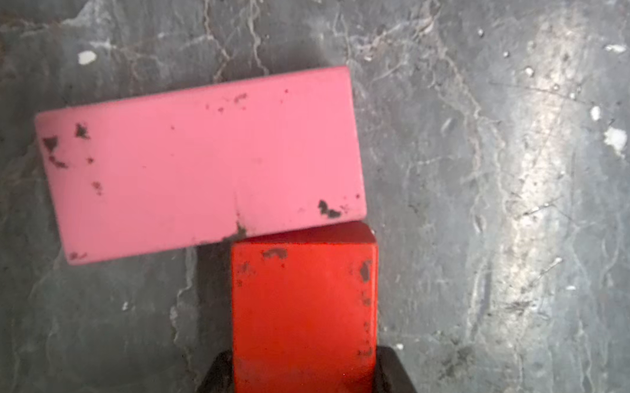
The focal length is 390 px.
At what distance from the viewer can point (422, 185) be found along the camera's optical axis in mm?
88

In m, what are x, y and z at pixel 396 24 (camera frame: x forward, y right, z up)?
(0.079, 0.017, 0.033)

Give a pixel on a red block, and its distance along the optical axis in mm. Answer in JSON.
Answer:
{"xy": [302, 307], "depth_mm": 75}

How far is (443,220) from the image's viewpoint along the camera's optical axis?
0.090 metres

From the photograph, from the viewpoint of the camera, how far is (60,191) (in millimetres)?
71

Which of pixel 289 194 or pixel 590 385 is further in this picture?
pixel 590 385

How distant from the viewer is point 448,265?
0.092 metres

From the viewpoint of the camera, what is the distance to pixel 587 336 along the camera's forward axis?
3.82 inches

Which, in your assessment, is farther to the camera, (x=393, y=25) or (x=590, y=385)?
(x=590, y=385)

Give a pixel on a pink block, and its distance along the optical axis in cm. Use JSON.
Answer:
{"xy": [200, 164], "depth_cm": 7.2}

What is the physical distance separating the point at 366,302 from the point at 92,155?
0.184ft

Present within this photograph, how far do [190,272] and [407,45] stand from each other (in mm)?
66

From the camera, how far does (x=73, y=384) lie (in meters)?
0.096

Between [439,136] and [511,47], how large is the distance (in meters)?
0.023

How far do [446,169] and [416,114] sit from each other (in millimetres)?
13

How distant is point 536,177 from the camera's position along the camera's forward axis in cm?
8.8

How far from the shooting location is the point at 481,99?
3.29 inches

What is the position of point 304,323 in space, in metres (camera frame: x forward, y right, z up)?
(0.076, -0.002, -0.022)
